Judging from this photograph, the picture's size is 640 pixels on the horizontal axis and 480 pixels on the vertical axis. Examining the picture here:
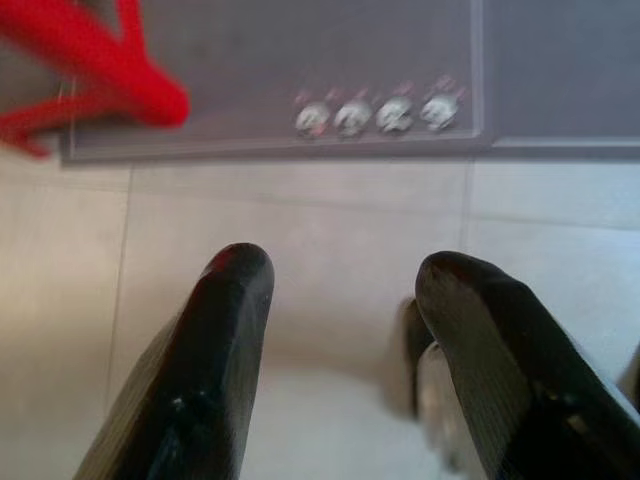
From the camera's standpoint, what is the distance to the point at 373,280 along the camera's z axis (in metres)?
0.65

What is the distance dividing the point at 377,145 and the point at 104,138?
544 millimetres

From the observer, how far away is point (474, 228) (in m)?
0.61

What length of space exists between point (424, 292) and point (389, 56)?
24.05 inches

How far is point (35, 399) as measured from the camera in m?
0.84

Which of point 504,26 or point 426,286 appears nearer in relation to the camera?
point 426,286

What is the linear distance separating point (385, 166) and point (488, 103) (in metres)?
0.17

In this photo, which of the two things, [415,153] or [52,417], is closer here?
[415,153]

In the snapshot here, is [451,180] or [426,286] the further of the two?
[451,180]

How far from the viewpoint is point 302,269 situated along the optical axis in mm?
678

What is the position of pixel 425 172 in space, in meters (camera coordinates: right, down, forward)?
(0.156, -0.102, 0.624)

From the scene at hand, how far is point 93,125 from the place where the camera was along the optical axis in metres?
0.81

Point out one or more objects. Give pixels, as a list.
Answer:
- grey floor mat (299,60)
- red stool (111,70)

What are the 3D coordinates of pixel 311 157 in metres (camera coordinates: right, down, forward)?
(-0.020, -0.134, 0.668)

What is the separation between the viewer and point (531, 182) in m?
0.59

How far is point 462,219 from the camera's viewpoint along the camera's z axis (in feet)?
2.02

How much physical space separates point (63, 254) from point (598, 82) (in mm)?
966

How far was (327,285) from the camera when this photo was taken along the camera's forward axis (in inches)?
26.32
